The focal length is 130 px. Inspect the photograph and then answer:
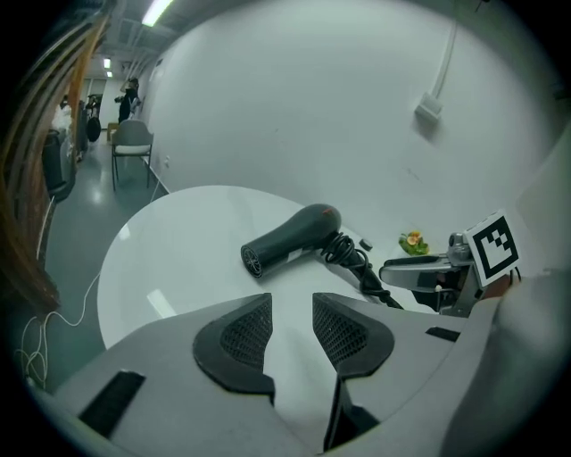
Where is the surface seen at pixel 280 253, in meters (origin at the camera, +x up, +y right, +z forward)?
(-0.038, -0.013, 0.189)

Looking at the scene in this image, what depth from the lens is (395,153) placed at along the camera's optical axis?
37.4 centimetres

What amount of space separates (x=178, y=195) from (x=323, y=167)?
484 millimetres

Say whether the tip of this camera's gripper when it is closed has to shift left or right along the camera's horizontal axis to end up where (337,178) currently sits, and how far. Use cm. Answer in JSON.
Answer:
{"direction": "right", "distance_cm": 17.8}

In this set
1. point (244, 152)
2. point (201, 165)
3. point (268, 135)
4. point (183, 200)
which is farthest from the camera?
point (201, 165)

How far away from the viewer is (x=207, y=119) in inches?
26.64

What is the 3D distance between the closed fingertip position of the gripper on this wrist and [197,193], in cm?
29.7

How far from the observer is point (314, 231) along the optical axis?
216 mm

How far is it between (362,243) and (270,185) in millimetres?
464

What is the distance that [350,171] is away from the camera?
0.464m

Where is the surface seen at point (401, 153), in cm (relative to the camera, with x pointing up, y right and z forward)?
(26.1, 40.0, 36.3)

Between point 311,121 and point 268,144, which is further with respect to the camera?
point 268,144

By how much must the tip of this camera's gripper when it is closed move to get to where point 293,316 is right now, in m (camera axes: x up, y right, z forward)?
(-0.062, -0.002, 0.045)

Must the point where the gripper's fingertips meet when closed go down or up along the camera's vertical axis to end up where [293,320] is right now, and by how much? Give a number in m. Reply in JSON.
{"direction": "down", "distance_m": 0.064}

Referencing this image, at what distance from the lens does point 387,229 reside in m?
0.459

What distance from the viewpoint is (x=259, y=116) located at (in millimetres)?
542

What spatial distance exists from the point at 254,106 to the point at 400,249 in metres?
0.911

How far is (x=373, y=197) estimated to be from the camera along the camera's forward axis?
453 mm

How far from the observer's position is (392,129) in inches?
13.82

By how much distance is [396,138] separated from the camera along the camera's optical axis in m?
0.355

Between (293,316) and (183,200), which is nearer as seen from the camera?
(293,316)

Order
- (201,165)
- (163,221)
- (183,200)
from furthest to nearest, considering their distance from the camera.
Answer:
(201,165) → (183,200) → (163,221)

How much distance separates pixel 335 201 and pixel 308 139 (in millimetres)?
276

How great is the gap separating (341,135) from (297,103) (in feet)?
0.801

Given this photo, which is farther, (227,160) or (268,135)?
(227,160)

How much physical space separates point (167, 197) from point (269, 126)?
544 mm

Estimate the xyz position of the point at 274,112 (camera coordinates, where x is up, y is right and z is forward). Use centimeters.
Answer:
(52.8, -7.0, 50.7)
